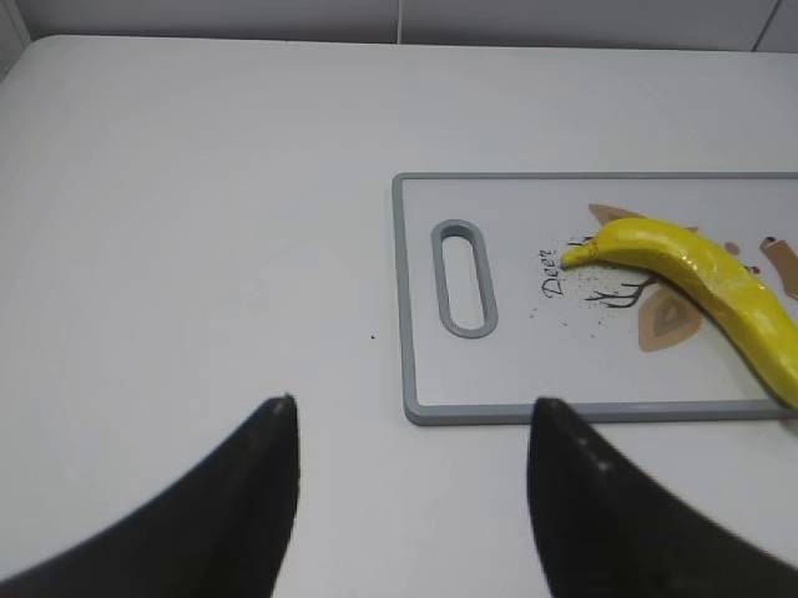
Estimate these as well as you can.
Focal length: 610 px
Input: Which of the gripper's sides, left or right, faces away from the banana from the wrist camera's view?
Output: left
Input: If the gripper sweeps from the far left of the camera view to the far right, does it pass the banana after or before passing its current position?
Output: after
